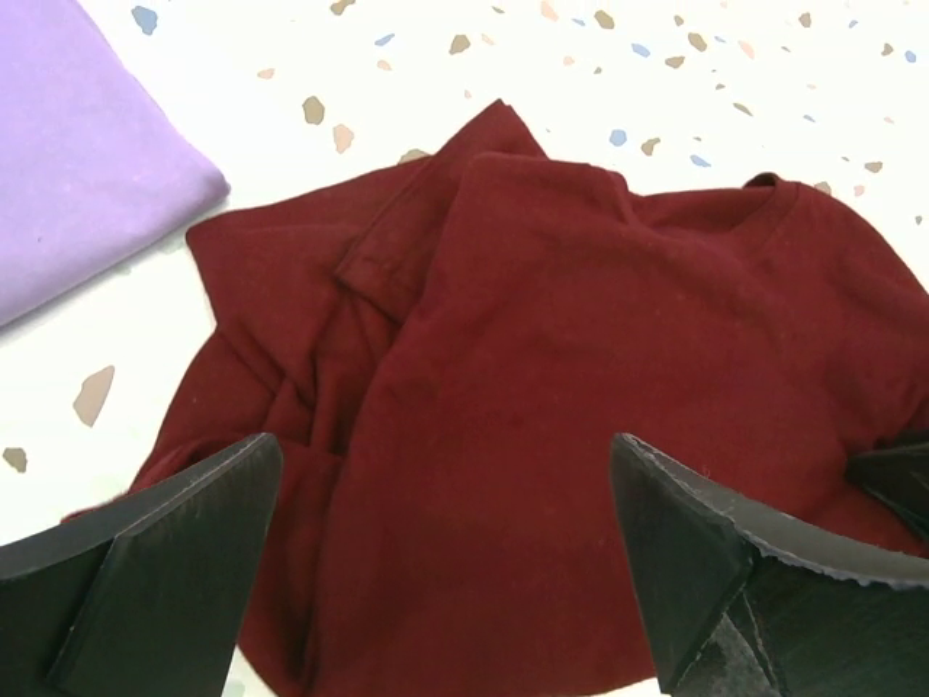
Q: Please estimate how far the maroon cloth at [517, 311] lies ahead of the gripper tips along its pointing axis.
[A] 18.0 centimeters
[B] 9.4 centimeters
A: [B]
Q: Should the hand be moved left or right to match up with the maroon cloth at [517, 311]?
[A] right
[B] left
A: [A]
